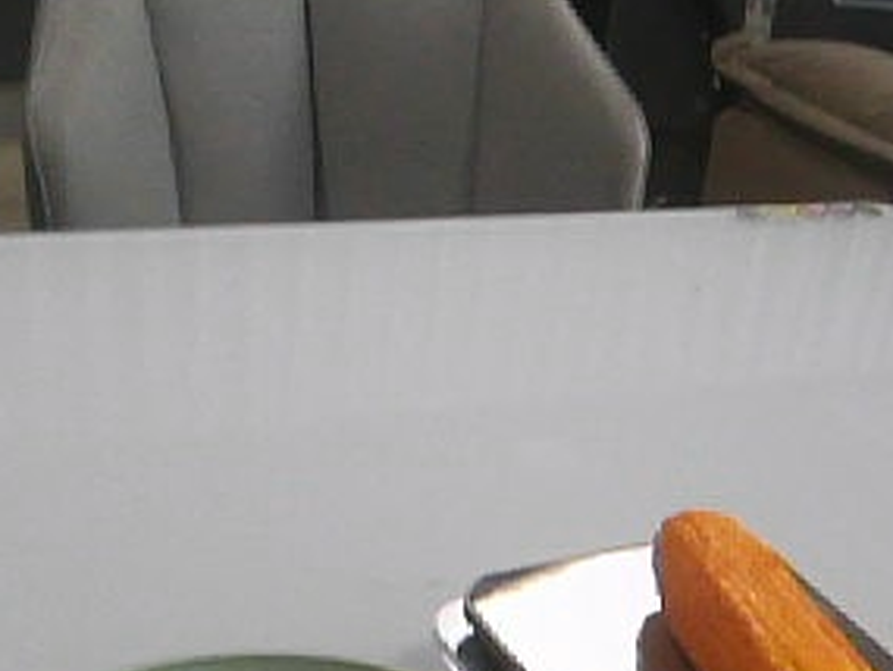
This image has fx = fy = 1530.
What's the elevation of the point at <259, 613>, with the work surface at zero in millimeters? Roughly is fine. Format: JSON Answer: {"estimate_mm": 0}
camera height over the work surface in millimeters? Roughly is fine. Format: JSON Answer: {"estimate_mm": 332}
